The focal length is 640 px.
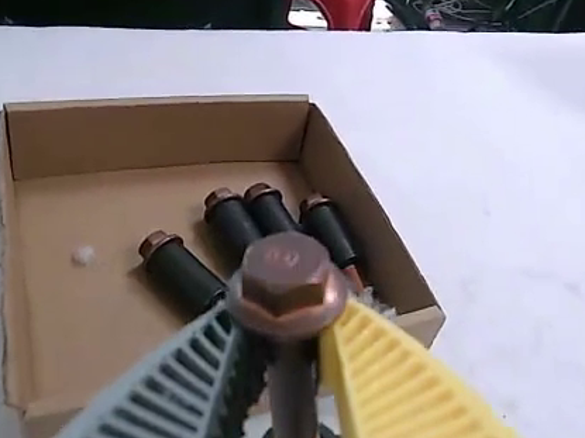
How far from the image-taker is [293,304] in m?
0.115

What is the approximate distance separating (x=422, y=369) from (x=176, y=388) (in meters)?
0.038

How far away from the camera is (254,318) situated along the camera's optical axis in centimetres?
11.6

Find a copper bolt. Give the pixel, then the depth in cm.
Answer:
(282,289), 11.4 cm

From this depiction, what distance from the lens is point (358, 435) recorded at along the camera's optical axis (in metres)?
0.091

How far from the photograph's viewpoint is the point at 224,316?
0.118 meters

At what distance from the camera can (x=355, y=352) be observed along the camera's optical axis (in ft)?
0.352

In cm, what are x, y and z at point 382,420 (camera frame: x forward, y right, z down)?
(9.4, 1.3, 2.9)

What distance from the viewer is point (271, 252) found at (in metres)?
0.122

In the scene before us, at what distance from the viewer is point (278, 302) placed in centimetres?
11.4

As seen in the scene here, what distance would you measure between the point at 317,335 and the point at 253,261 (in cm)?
1.8

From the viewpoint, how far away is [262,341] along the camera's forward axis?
0.117 metres

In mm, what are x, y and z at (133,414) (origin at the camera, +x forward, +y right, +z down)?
(93, -22, 28)
